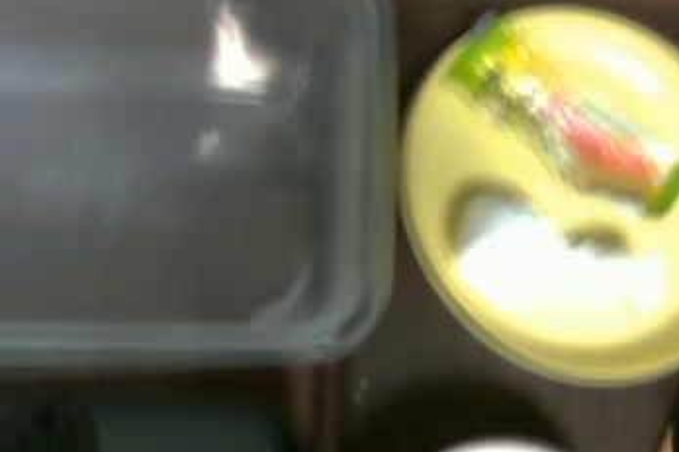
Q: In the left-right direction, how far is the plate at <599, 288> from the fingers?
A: Maybe 10.8cm to the right.
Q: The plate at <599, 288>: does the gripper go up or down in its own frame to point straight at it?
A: Go down.
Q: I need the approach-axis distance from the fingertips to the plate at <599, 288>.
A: The plate at <599, 288> is 18.9cm ahead.
